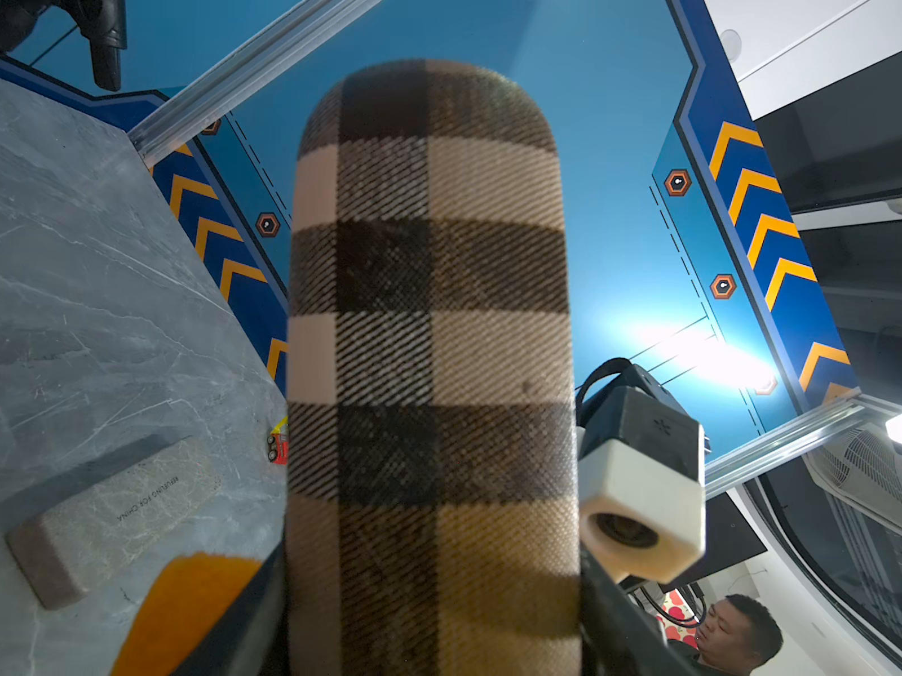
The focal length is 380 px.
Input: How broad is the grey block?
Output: 0.065 m.
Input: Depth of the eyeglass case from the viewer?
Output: 0.068 m.
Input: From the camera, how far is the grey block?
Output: 0.307 m.
